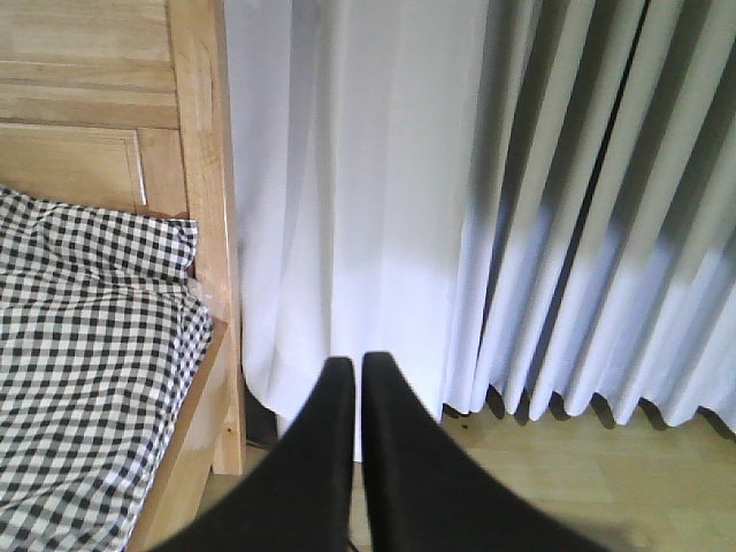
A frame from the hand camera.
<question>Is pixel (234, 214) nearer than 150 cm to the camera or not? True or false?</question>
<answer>True.</answer>
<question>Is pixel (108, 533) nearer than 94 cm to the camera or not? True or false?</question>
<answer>True.</answer>
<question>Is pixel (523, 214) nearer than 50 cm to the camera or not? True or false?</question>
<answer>False.</answer>
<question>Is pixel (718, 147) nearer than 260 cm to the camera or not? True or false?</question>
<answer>True.</answer>
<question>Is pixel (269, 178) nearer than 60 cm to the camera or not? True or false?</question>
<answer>False.</answer>
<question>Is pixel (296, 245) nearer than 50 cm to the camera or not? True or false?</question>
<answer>False.</answer>
